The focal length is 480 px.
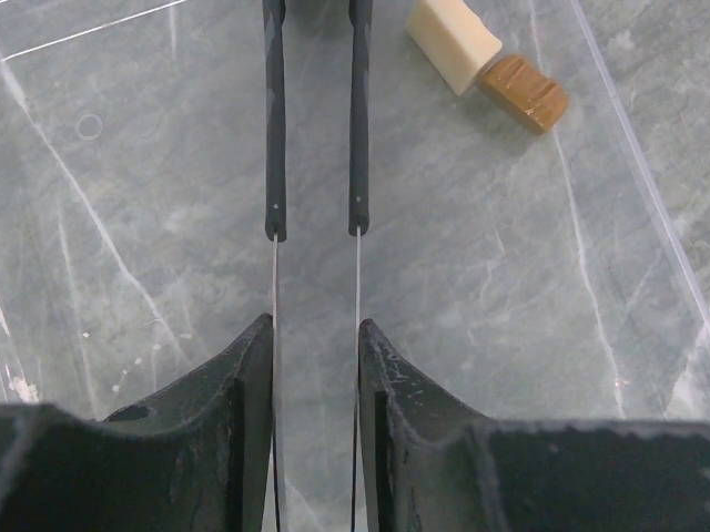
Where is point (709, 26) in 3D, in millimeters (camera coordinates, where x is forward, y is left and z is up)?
(202, -147, 100)

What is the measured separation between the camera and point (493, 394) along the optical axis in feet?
0.61

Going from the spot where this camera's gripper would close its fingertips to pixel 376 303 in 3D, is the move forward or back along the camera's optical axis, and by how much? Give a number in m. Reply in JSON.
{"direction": "forward", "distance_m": 0.037}

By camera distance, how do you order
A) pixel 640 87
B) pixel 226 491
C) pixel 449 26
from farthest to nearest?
pixel 640 87 → pixel 449 26 → pixel 226 491

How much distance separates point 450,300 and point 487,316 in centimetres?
1.5

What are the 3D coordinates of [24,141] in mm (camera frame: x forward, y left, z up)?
(186, 132, 50)

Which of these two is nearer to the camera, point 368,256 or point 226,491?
point 226,491

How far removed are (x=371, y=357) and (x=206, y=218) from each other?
10.7 centimetres

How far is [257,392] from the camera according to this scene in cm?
10.2

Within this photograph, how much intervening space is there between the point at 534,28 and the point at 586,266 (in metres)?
0.10

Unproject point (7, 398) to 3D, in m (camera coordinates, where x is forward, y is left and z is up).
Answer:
(0.178, 0.134, -0.051)

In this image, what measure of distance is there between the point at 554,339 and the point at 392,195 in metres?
0.08

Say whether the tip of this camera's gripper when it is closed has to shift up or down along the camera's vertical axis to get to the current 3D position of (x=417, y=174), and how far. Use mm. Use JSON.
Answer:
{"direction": "up", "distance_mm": 55}

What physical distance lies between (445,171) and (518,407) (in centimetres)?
9.6

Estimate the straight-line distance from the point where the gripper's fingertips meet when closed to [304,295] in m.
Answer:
0.04

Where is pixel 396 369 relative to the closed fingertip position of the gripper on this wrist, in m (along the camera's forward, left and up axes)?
(-0.050, -0.019, -0.003)

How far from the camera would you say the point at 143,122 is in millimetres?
189

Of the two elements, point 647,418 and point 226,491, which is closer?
point 226,491

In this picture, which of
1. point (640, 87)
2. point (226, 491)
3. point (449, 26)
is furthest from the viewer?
point (640, 87)

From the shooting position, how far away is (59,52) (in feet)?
0.62

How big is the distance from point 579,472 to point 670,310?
0.19 metres

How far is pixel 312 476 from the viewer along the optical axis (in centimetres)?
17.9

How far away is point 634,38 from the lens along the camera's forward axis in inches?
7.89

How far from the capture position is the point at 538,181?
7.60 inches

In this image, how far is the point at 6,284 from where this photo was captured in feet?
0.59

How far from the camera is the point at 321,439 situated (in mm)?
181
